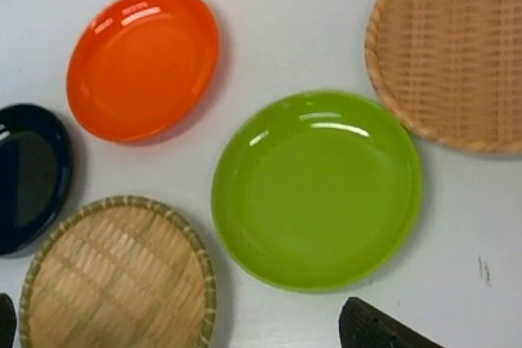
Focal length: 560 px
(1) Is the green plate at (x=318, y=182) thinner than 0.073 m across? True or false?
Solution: false
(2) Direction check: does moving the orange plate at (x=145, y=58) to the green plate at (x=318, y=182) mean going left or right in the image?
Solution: right
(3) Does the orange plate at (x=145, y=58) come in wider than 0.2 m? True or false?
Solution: false
